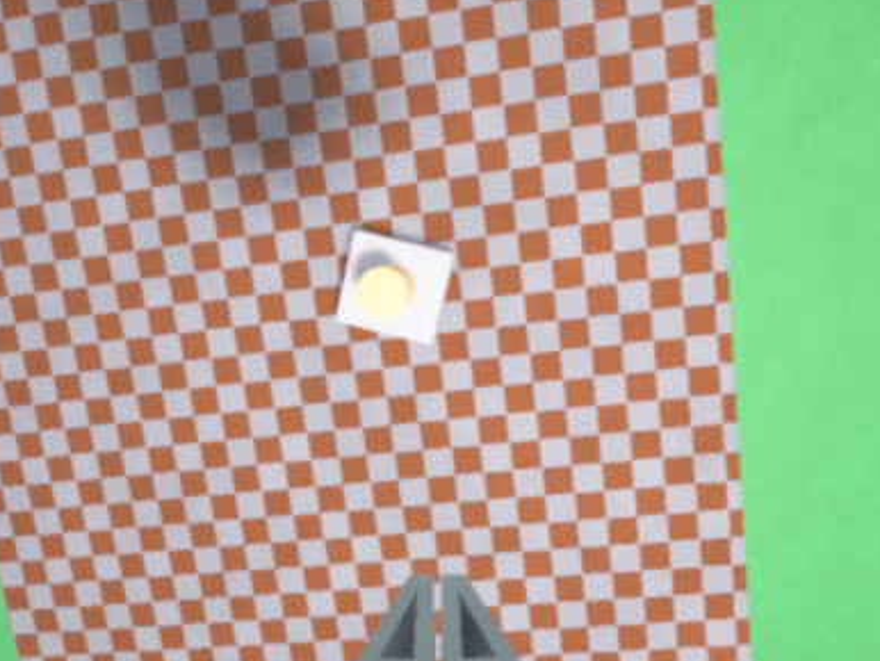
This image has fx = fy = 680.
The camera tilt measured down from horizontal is 79°.
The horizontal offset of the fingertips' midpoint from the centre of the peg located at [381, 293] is 2.6 inches.
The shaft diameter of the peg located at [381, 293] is 1.2 inches.
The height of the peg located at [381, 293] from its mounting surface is 1.6 inches.
